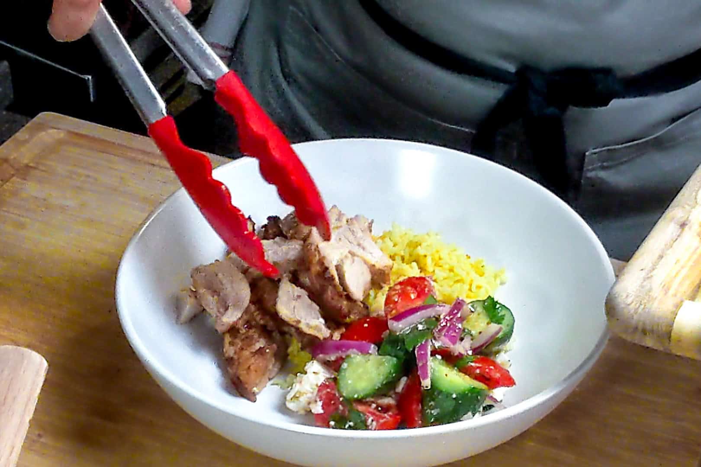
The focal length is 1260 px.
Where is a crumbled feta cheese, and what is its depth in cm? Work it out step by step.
Position in the image: (307, 388)
Edge pixels: (294, 411), (320, 363)
Apparent span = sqrt((320 - 294)^2 + (411 - 363)^2) = 55 px
Physical span ≈ 2.7 cm
Depth = focal length * physical span / apparent span = 1260 * 2.7 / 55 = 61.9 cm
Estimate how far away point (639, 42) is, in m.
0.806
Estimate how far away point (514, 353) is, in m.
0.690
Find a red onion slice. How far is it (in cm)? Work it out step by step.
Position in the image: (341, 349)
Edge pixels: (311, 351), (376, 346)
Apparent span = sqrt((376 - 311)^2 + (351 - 346)^2) = 65 px
Physical span ≈ 3.4 cm
Depth = focal length * physical span / apparent span = 1260 * 3.4 / 65 = 65.9 cm
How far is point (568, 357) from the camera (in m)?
0.658
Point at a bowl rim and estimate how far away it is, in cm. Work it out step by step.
Position in the image: (364, 435)
Edge pixels: (118, 313), (606, 327)
Apparent span = sqrt((606 - 118)^2 + (327 - 313)^2) = 488 px
Physical span ≈ 23.3 cm
Depth = focal length * physical span / apparent span = 1260 * 23.3 / 488 = 60.2 cm
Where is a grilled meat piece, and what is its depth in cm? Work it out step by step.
Position in the image: (253, 352)
Edge pixels: (249, 400), (257, 307)
Apparent span = sqrt((257 - 249)^2 + (400 - 307)^2) = 93 px
Physical span ≈ 4.9 cm
Depth = focal length * physical span / apparent span = 1260 * 4.9 / 93 = 66.4 cm
